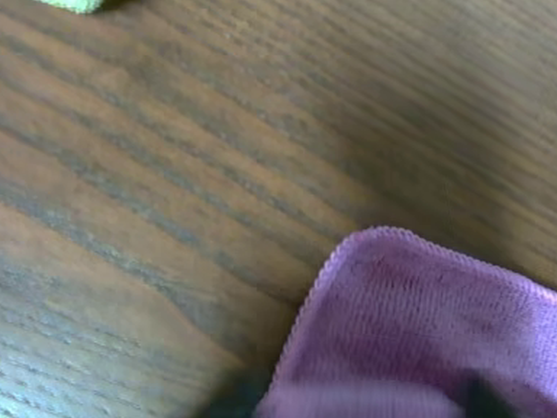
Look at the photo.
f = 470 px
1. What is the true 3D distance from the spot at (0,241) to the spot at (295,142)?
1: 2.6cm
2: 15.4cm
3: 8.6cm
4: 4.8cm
3
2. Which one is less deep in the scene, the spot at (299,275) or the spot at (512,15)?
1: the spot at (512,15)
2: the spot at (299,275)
2
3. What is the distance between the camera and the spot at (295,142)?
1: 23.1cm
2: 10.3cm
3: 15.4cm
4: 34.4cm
3
